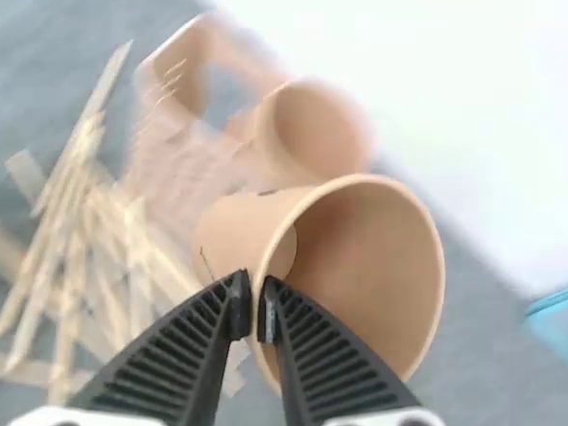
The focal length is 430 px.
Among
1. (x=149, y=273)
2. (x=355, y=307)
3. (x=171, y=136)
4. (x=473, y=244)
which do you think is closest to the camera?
(x=355, y=307)

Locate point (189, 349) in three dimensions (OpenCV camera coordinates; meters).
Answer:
(-0.022, 0.031, 0.099)

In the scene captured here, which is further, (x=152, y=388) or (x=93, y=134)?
(x=93, y=134)

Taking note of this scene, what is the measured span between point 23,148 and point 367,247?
31.6cm

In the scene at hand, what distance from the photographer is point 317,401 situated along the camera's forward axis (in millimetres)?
84

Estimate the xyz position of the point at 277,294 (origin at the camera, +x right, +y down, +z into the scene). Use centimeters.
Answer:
(-0.2, 2.3, 12.3)

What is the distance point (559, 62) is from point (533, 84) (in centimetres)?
2.9

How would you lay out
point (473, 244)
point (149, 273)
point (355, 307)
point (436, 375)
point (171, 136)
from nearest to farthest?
1. point (355, 307)
2. point (171, 136)
3. point (149, 273)
4. point (436, 375)
5. point (473, 244)

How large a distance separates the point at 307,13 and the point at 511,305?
43.5 centimetres

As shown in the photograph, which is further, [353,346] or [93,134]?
[93,134]

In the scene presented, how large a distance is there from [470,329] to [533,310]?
4.68 inches

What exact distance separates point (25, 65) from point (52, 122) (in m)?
0.062

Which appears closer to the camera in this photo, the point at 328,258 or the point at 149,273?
the point at 328,258

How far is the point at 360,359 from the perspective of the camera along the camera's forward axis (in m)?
0.093

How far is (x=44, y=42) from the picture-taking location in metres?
0.412

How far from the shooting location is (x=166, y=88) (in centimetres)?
30.3

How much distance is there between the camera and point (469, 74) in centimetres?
43.6

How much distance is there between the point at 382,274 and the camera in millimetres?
191

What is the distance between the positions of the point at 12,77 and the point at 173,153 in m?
0.194

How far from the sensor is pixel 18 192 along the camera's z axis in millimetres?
350

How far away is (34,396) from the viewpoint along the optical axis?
304 mm

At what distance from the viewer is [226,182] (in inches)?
12.09

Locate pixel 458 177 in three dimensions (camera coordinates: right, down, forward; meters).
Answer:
(0.211, -0.043, 0.525)
